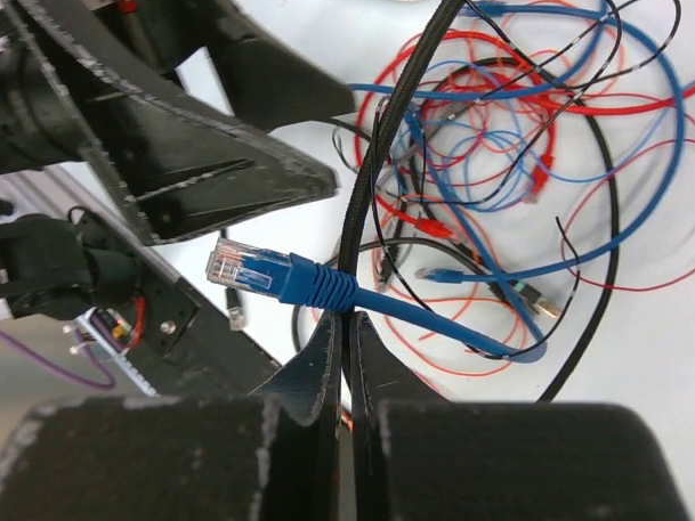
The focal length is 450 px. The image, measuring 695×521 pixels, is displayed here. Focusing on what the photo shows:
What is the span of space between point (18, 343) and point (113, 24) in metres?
0.53

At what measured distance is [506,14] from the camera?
398 millimetres

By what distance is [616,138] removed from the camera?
362 millimetres

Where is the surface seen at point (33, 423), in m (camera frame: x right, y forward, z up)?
(-0.024, 0.034, -0.012)

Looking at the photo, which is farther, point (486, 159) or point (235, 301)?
point (235, 301)

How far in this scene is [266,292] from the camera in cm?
12.6

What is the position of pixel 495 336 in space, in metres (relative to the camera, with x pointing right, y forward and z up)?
(0.128, 0.381, -0.066)

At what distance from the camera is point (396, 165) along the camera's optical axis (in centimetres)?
41.6

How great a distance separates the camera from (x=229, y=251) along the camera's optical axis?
0.12 m

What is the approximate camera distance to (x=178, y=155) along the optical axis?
0.18 m

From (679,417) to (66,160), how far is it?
44.5 cm

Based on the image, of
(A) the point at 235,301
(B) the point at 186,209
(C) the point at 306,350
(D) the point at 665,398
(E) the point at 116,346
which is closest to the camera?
(C) the point at 306,350

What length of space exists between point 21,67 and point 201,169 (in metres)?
0.10

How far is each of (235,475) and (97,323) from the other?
0.58 meters

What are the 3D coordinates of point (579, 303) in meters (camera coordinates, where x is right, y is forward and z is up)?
(0.190, 0.362, -0.036)

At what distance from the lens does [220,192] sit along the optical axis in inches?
7.43

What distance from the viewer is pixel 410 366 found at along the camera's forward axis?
404 mm

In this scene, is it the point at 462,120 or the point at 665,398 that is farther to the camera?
the point at 462,120

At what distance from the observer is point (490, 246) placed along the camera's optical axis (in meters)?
0.39

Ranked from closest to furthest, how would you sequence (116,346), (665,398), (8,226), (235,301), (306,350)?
1. (306,350)
2. (665,398)
3. (8,226)
4. (235,301)
5. (116,346)

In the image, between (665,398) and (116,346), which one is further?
(116,346)

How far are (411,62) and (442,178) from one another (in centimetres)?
27.4

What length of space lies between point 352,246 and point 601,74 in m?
0.34
